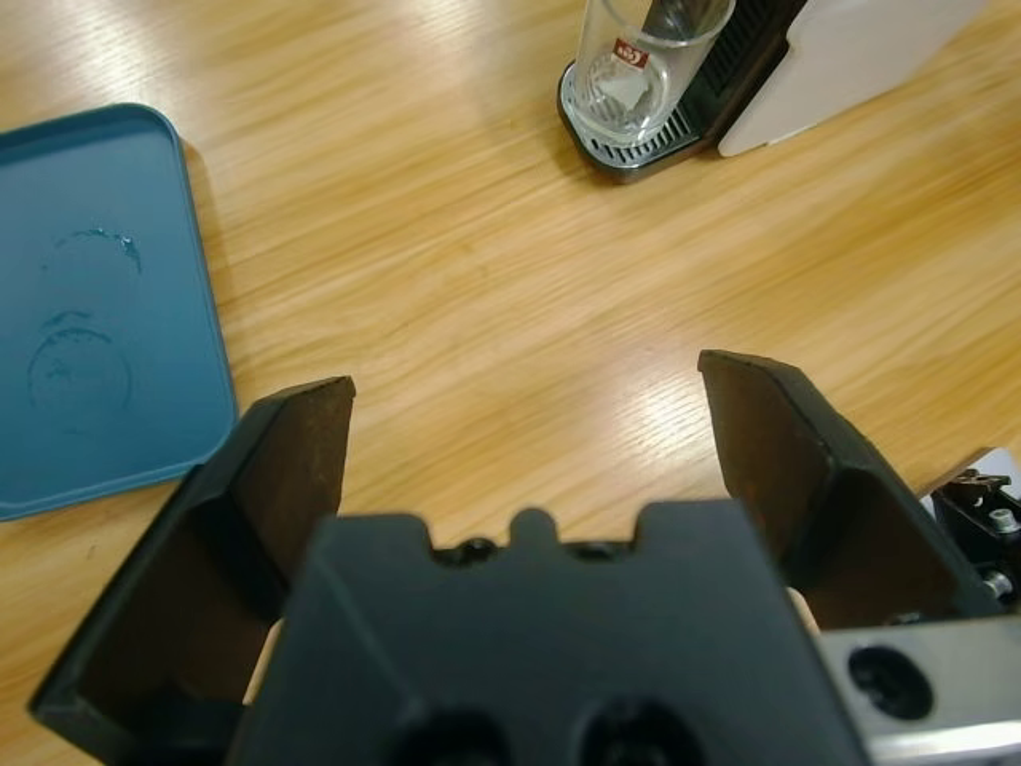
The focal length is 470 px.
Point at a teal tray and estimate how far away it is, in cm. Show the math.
Location: (96, 353)
Edges: (118, 106), (118, 492)
Span in the image = 492 − 106 = 386 px
Actual span ≈ 23.8 cm
Depth = focal length × actual span / span in the image = 470 × 23.8 / 386 = 29.0 cm
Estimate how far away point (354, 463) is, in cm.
29.2
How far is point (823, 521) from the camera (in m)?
0.08
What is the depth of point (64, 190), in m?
0.29
